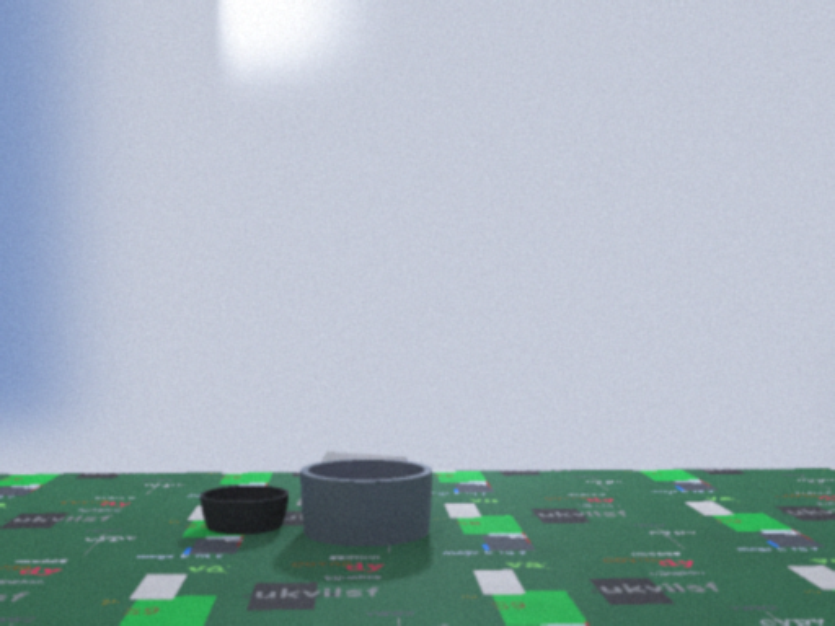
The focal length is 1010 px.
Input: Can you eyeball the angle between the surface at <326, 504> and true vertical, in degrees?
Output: 2
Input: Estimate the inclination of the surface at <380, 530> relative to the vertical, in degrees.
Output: 5
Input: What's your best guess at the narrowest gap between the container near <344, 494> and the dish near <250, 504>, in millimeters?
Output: 9
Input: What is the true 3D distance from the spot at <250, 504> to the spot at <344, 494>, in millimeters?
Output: 59
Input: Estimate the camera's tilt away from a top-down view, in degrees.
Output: 89
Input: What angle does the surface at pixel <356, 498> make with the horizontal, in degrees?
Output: 89
